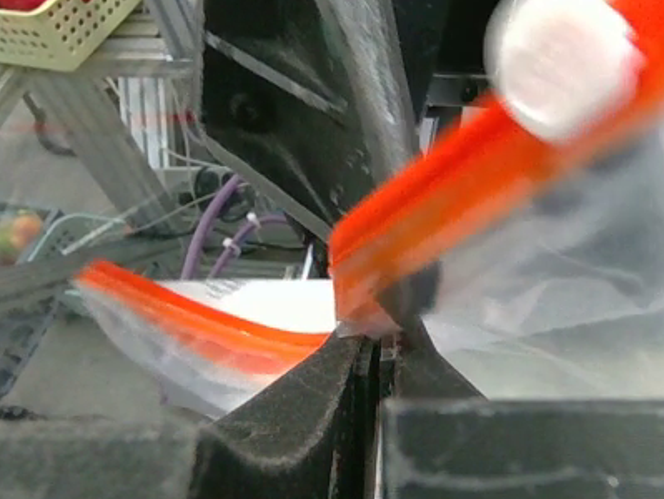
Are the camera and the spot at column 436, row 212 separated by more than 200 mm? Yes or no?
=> no
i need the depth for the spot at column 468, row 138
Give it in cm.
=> 9.1
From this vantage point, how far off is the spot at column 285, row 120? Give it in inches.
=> 6.1
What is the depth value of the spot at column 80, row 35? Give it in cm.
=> 76.7
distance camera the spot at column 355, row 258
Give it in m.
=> 0.112
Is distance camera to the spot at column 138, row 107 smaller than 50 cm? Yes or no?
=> no
